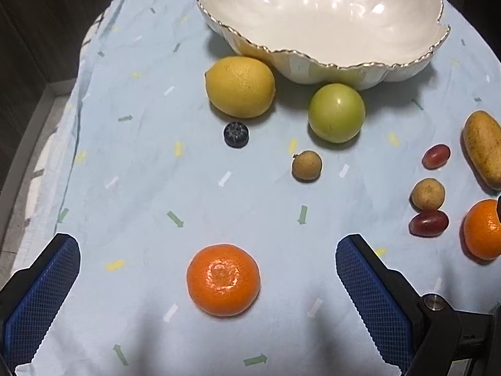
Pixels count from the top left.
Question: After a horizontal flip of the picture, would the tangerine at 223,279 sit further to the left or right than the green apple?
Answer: right

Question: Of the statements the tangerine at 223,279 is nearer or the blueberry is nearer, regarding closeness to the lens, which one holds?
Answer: the tangerine is nearer

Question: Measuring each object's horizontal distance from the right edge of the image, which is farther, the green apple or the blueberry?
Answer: the blueberry

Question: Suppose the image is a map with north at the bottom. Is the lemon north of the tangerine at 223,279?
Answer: no

